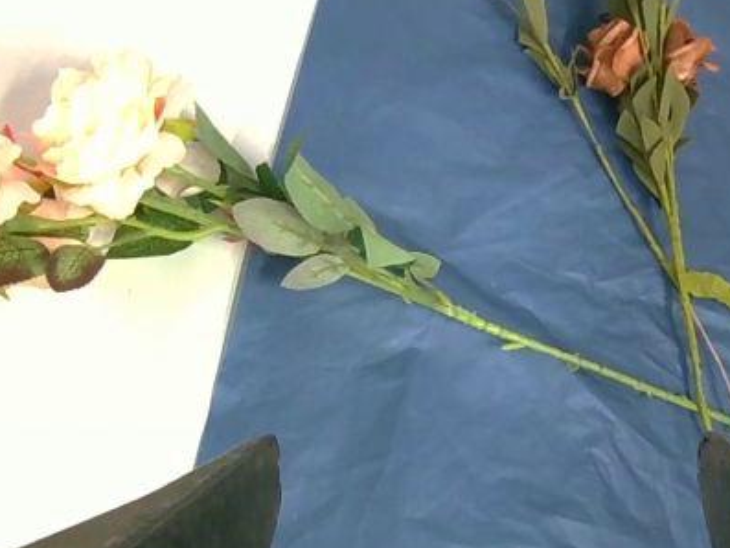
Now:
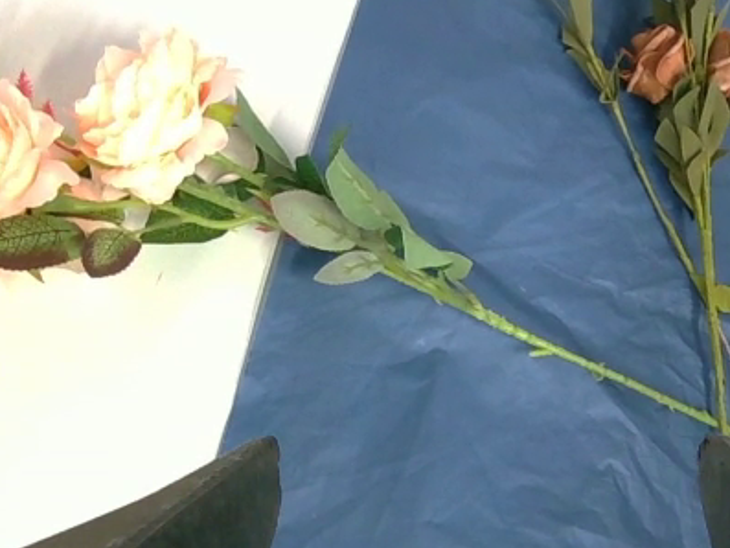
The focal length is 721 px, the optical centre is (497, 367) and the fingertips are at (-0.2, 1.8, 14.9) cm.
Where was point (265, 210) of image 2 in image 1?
[229, 220]
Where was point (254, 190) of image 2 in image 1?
[218, 201]
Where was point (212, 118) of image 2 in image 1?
[170, 132]
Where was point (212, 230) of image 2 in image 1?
[177, 242]
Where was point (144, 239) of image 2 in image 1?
[110, 254]
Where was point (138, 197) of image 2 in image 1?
[101, 213]
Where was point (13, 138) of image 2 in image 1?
out of view
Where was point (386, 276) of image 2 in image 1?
[353, 279]
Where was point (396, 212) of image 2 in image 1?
[359, 215]
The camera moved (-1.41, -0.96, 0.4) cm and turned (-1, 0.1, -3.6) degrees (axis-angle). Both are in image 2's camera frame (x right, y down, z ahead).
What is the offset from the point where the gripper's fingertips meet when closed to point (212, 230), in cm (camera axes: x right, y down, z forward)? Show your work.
Same point in image 1: (177, 242)
Lens distortion: small
With the camera's turn undone = (177, 242) rotated by (1, -0.1, 3.6) degrees = (183, 209)
Shift in x = 183 - 212 = -29 px
Pixels from centre = 183 - 497 = -314 px
Depth = (focal length × move right - pixels from centre × move ahead) / shift = (721 × (-1.41) - (-314) × 0.4) / (-29) = (-1016.61 - (-125.6)) / (-29) = -891.01 / (-29) = 30.7 cm
Right of the camera = (x - centre x) × depth / focal length = (212 - 497) × 30.7 / 721 = -12.1 cm
Down from the camera = (y - centre y) × depth / focal length = (230 - 367) × 30.7 / 721 = -5.8 cm
Offset = (right, down, depth) - fingertips = (-12.1, -5.8, 30.7) - (-0.2, 1.8, 14.9) = (-11.9, -7.6, 15.8) cm
Would the fingertips close on that exact spot? no
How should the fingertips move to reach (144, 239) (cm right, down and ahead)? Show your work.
Same point in image 1: (110, 254)
Lens distortion: small
With the camera's turn undone = (110, 254) rotated by (1, -0.1, 3.6) degrees = (115, 217)
Shift in x = 115 - 144 = -29 px
Pixels from centre = 115 - 497 = -382 px
Depth = (focal length × move right - pixels from centre × move ahead) / shift = (721 × (-1.41) - (-382) × 0.4) / (-29) = (-1016.61 - (-152.8)) / (-29) = -863.81 / (-29) = 29.8 cm
Right of the camera ≈ -14.8 cm
Down from the camera ≈ -5.4 cm
Offset = (right, down, depth) - fingertips = (-14.8, -5.4, 29.8) - (-0.2, 1.8, 14.9) = (-14.6, -7.2, 14.9) cm
Would the fingertips close on that exact spot? no
